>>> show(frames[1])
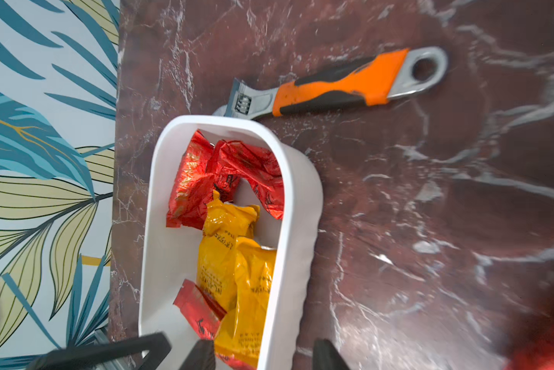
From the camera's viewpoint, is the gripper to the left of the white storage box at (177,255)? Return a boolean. false
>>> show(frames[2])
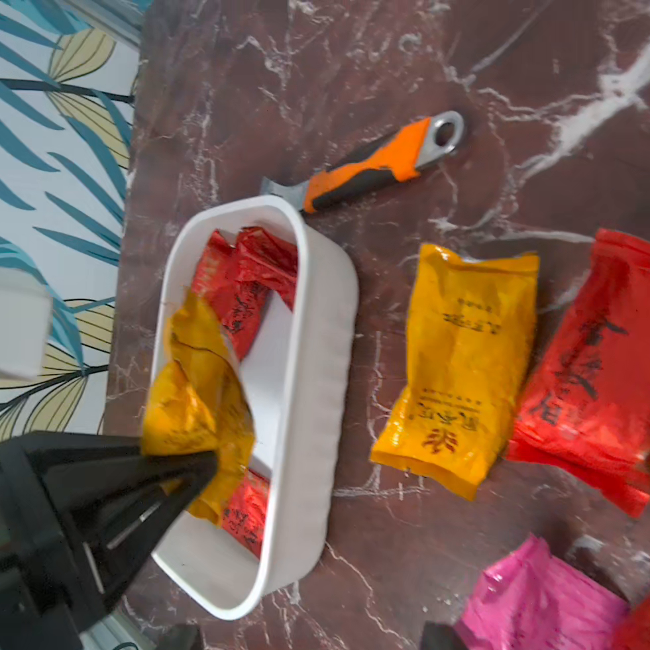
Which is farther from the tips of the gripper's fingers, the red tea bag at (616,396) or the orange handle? orange handle
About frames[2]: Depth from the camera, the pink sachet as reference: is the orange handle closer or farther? farther
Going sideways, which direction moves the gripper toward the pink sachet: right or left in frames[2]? right
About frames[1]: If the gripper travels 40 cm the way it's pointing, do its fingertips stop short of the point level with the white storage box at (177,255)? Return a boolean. false
